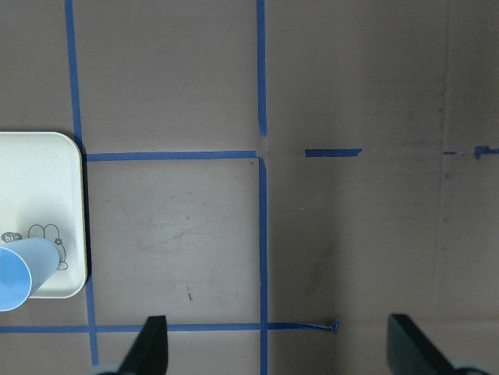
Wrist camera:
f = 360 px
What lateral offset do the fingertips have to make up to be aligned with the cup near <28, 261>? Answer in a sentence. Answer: Lining my fingers up with the cup near <28, 261> takes a sideways move of 27cm to the left.
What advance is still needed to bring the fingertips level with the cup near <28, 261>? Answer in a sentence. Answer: Along the tool axis, the cup near <28, 261> sits beyond the tool tip by 25cm.
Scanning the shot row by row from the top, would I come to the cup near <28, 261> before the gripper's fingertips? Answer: Yes.
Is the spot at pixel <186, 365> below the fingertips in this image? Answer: Yes.
